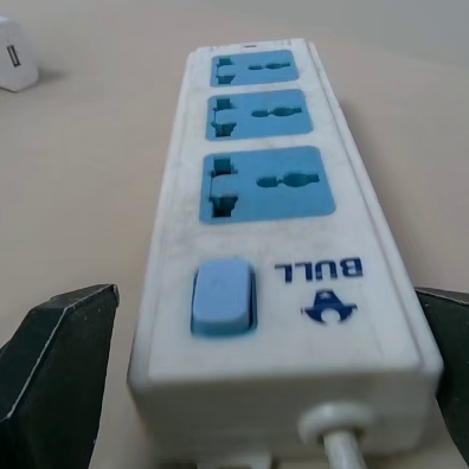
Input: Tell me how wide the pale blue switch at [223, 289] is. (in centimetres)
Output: 1.1 cm
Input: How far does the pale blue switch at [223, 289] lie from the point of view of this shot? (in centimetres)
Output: 8.8 cm
